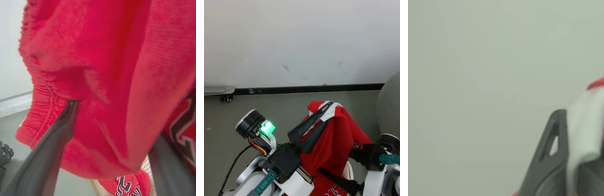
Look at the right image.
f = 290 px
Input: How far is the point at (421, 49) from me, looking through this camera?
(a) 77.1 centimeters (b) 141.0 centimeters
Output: (a) 77.1 centimeters
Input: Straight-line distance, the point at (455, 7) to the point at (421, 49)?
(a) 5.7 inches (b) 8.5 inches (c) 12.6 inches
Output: (a) 5.7 inches
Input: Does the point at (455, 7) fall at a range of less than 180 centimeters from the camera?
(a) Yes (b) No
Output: (a) Yes
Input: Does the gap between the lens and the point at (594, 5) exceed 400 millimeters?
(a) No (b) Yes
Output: (b) Yes
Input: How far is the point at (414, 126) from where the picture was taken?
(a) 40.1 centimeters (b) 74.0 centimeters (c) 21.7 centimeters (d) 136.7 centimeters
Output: (b) 74.0 centimeters
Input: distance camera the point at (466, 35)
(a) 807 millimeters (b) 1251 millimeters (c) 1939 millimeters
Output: (a) 807 millimeters
